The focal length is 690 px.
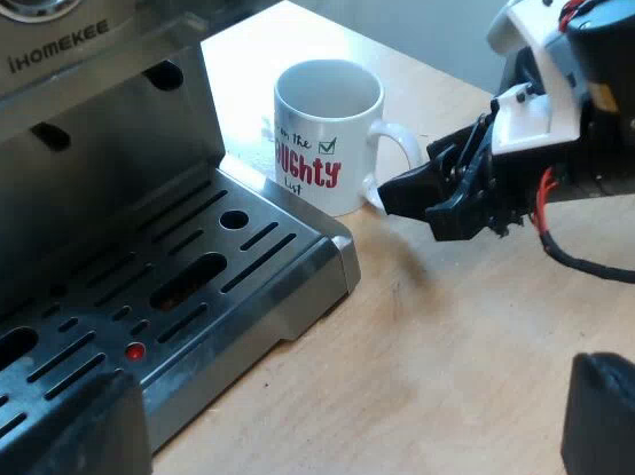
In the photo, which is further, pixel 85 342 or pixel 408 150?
pixel 408 150

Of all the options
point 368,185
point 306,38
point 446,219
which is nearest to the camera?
point 446,219

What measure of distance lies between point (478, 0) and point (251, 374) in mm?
1056

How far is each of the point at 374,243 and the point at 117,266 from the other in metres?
0.194

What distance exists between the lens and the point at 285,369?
447 mm

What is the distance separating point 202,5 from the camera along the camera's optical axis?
28.1 cm

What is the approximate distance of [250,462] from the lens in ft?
1.314

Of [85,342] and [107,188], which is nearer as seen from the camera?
[85,342]

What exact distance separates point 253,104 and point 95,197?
0.255 metres

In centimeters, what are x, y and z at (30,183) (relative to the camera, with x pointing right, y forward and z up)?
(-15.6, 38.7, 2.9)

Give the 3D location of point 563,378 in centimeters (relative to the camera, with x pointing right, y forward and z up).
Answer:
(16.0, 44.9, -9.2)

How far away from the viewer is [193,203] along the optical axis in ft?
1.542

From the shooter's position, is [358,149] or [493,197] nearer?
[493,197]

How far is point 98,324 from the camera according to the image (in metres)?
0.397

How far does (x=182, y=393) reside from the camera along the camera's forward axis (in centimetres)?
37.9

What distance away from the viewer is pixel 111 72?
0.263 metres

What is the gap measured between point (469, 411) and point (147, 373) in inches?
7.77

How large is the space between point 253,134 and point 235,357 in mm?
269

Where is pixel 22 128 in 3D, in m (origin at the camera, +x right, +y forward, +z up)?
(-0.101, 0.244, 0.037)

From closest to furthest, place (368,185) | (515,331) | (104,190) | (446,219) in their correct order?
(446,219)
(104,190)
(515,331)
(368,185)

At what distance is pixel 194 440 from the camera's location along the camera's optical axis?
16.11 inches

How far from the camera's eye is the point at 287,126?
498 millimetres

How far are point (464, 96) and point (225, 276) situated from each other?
358mm
